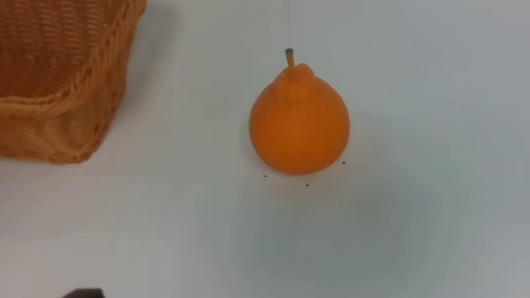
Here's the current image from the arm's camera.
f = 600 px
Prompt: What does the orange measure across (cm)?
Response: 8.0

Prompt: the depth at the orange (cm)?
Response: 45.7

